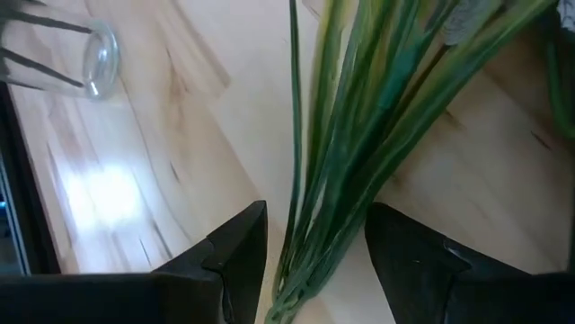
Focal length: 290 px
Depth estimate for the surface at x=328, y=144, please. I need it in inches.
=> Maybe 4.2 in.
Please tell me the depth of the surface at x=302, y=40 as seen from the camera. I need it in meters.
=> The depth is 0.119 m.
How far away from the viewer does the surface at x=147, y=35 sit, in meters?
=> Its depth is about 0.178 m.
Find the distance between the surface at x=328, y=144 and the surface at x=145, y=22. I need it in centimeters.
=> I get 15.2 cm.
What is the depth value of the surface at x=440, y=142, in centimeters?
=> The depth is 9.1 cm.
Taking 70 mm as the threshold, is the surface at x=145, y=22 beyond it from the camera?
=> yes
